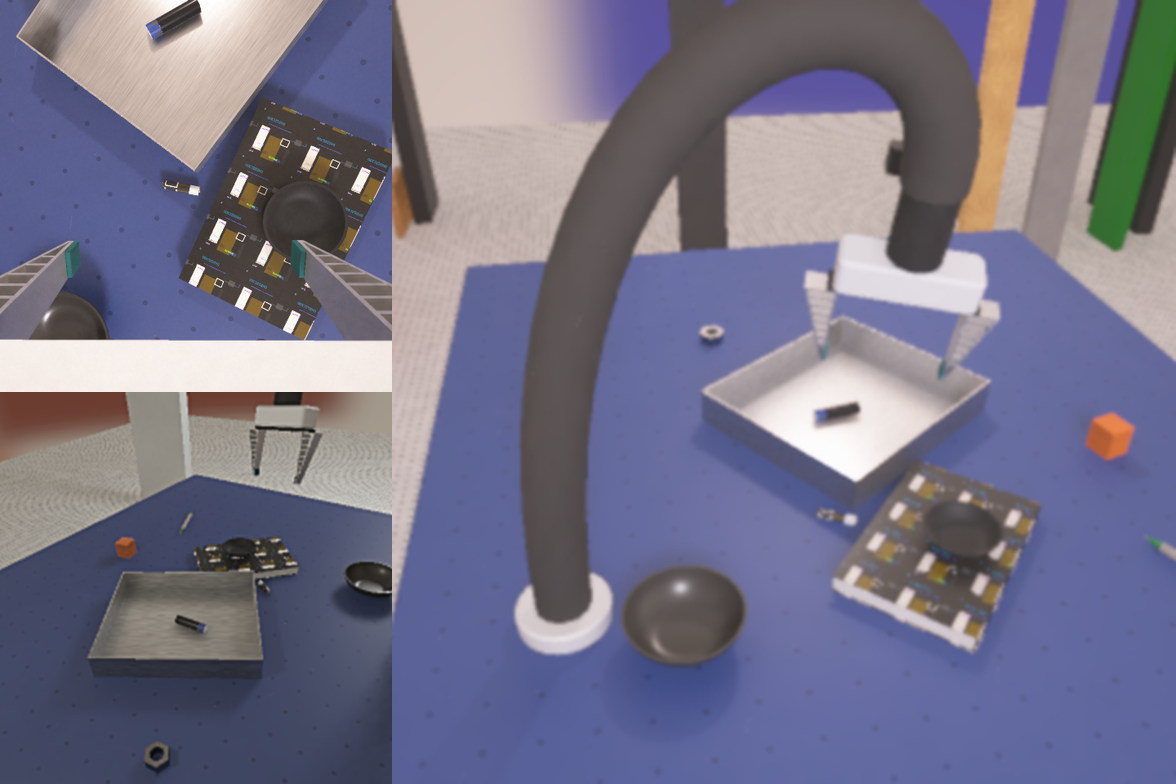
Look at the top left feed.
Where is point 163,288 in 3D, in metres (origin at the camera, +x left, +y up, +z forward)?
(0.041, -0.113, 0.404)

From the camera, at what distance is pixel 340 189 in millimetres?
371

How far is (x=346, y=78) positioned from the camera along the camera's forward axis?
0.389m

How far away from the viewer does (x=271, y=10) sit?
39.2 cm

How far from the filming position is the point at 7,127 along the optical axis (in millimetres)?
420

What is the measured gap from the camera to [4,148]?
420 millimetres

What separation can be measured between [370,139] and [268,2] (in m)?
0.195

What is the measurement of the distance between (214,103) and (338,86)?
0.141 metres

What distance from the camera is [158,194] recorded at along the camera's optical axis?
1.328 ft

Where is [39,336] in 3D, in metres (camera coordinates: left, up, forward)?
(0.195, -0.175, 0.406)

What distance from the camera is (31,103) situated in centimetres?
41.7

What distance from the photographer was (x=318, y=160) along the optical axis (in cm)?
37.2

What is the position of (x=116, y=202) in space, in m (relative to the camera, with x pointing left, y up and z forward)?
(0.099, -0.008, 0.409)

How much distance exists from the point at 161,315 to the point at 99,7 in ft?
1.269

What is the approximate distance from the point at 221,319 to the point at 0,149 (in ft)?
1.155

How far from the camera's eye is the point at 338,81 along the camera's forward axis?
1.278 ft

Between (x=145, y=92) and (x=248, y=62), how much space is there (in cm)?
12.6
